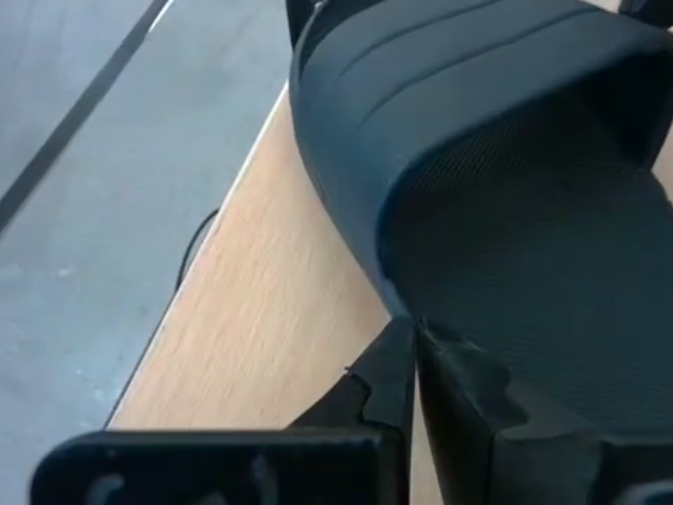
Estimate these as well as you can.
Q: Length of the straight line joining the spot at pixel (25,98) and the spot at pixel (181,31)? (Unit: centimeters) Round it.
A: Roughly 48 centimeters.
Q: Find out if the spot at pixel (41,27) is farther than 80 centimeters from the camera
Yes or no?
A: yes
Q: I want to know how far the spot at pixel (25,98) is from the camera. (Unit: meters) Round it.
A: 1.37 meters, roughly.
